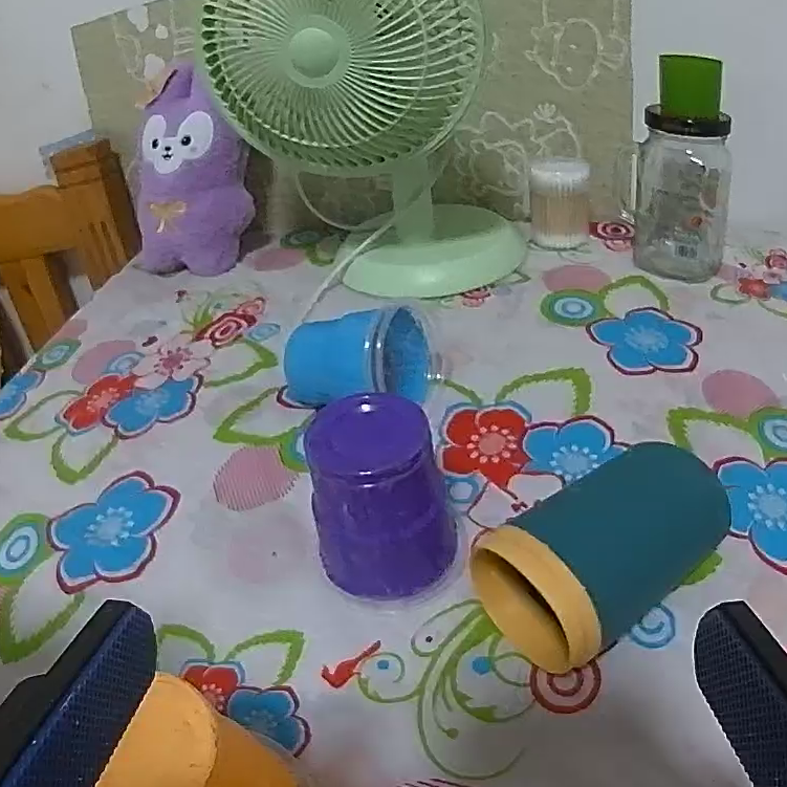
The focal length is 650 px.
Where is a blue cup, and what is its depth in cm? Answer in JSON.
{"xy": [358, 356], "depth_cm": 35.7}
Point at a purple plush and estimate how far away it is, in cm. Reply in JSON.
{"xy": [191, 178], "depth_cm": 56.7}
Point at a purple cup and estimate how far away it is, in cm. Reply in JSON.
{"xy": [381, 508], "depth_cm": 26.2}
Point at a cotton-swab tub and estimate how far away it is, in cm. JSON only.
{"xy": [560, 204], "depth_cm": 55.6}
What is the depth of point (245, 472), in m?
0.38
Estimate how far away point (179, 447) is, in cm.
40.0
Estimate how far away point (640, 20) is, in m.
0.50
